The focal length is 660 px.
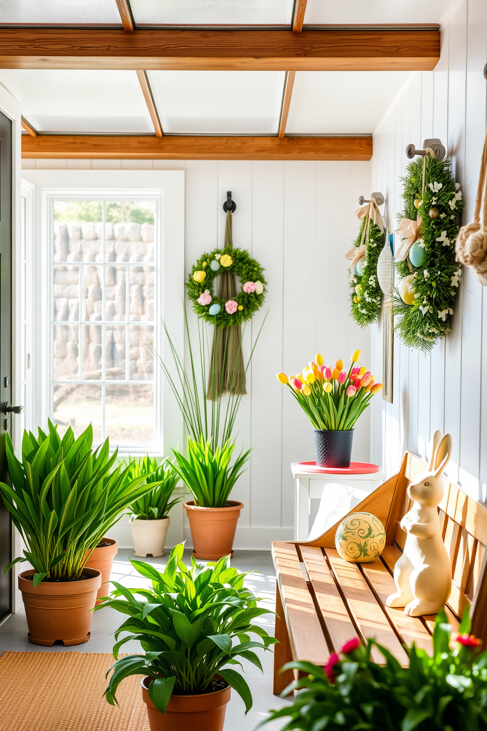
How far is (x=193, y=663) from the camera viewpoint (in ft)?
6.27

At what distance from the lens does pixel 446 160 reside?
2.27m

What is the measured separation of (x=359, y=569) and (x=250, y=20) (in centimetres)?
201

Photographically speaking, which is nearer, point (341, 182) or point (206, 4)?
point (206, 4)

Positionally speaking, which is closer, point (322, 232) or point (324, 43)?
point (324, 43)

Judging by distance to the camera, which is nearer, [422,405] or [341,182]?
[422,405]

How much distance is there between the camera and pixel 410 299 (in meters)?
2.39

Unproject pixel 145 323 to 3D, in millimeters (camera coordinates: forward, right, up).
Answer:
(4249, -631, 273)

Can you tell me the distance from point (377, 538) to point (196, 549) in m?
1.84

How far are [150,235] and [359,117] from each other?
1.49 metres

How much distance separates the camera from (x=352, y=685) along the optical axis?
108cm

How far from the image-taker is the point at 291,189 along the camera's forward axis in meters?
4.16

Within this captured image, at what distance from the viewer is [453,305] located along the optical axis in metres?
2.21

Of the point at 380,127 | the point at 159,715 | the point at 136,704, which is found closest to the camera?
the point at 159,715

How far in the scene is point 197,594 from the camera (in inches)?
82.0

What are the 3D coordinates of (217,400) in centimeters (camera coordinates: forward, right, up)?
(413, -17, -22)

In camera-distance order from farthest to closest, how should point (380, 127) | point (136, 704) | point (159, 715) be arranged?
point (380, 127) > point (136, 704) > point (159, 715)

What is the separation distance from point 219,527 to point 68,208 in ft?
7.35

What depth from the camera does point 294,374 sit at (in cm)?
420

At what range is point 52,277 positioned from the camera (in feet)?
13.9

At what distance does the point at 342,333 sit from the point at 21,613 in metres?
2.42

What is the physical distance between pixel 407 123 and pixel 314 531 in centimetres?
192

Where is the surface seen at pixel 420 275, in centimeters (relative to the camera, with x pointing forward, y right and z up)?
(227, 61, 31)
